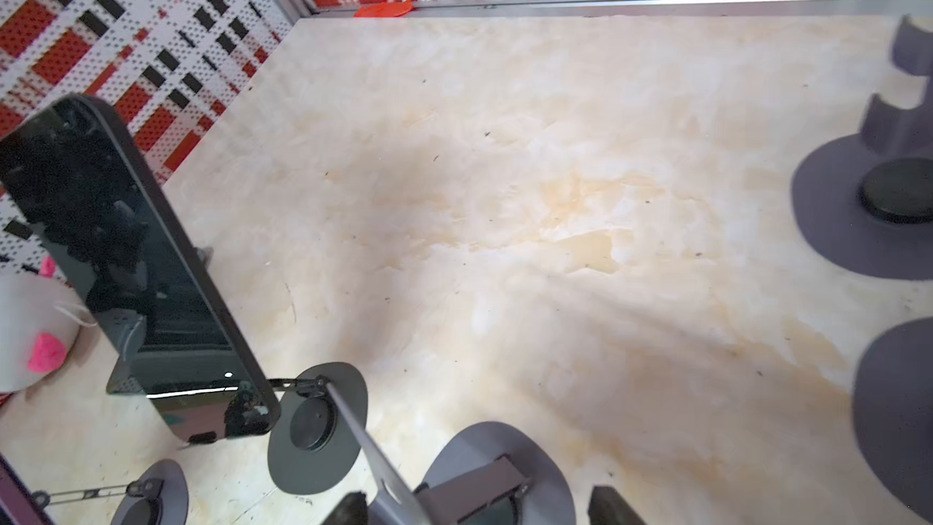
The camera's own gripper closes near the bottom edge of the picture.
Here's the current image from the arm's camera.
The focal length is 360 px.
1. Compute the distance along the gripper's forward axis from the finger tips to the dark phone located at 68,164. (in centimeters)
9.4 cm
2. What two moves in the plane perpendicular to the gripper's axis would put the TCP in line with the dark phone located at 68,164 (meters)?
left by 0.162 m; up by 0.073 m
